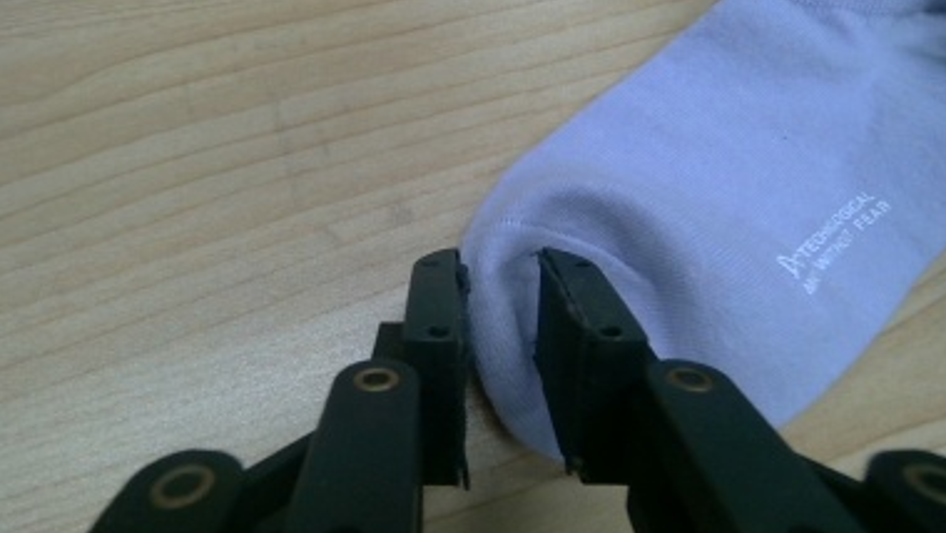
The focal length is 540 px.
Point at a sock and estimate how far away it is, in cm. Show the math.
Position in the image: (753, 183)
Edges: (633, 73), (865, 347)
Apparent size = sqrt((865 - 633)**2 + (347 - 73)**2) = 359 px
Actual size ~ 8.3 cm
Depth = focal length * actual size / apparent size = 540 * 8.3 / 359 = 12.5 cm
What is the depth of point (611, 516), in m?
0.10
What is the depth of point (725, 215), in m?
0.12
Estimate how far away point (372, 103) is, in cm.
13.1
